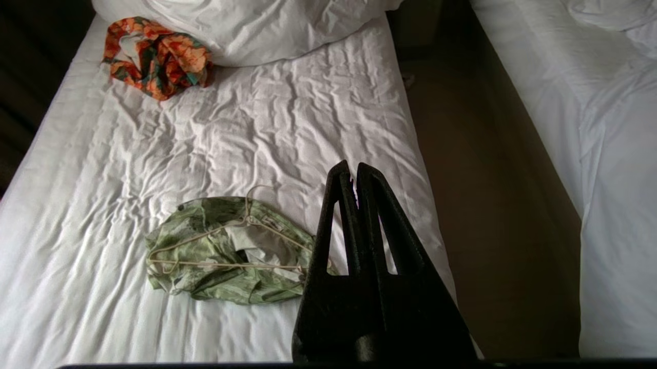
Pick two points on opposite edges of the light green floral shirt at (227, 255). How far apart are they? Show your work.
Real span ~ 24.9 cm
Endpoints: (222, 300), (234, 196)
Span in the image = sqrt((234 - 222)**2 + (300 - 196)**2) = 105 px
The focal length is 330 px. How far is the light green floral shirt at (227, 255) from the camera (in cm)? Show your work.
Distance = focal length * real span / span in the image = 330 * 24.9 / 105 = 78.3 cm
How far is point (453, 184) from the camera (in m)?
1.57
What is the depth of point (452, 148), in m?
1.68
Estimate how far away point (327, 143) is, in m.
0.94
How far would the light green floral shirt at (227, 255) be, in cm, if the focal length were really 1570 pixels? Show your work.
Distance = focal length * real span / span in the image = 1570 * 24.9 / 105 = 372.3 cm
